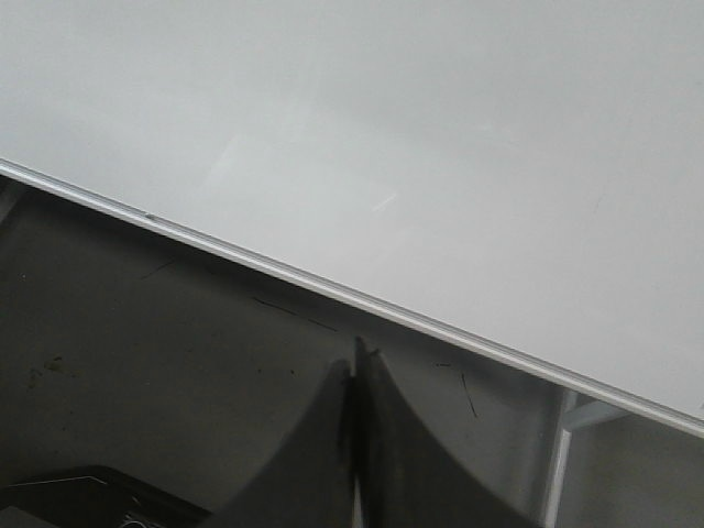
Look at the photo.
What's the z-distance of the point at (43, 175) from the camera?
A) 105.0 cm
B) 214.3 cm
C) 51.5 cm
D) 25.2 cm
C) 51.5 cm

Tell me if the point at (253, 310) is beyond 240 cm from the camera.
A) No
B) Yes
A) No

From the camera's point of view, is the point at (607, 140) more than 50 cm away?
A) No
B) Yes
A) No

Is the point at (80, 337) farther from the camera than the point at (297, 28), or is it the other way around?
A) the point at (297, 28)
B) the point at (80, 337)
B) the point at (80, 337)

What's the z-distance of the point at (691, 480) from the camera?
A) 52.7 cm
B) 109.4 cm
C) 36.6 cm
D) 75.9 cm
B) 109.4 cm

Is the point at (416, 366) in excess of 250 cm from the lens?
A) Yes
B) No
B) No

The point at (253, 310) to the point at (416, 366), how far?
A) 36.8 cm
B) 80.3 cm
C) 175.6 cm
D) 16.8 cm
A) 36.8 cm

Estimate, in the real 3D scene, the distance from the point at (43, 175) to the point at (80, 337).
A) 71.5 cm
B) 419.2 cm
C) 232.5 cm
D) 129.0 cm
A) 71.5 cm

